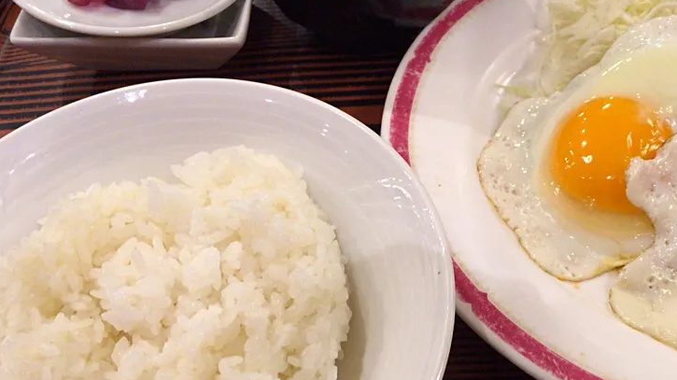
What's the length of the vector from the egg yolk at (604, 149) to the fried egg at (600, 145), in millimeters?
approximately 2 mm
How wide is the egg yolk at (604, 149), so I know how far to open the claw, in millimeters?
approximately 42 mm
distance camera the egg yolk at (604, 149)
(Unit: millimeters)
approximately 250 mm
